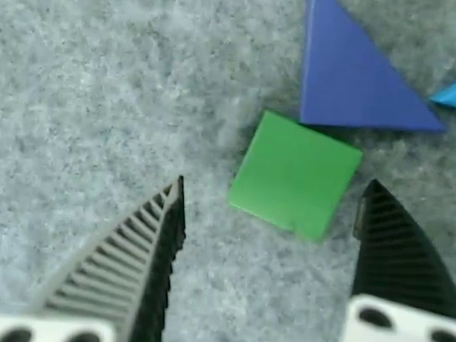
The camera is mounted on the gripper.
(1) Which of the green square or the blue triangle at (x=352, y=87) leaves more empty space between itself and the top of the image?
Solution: The green square
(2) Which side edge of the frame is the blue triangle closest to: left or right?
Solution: Right
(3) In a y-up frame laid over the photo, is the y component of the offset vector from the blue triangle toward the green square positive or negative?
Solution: Negative
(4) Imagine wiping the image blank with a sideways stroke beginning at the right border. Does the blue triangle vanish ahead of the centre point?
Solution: Yes
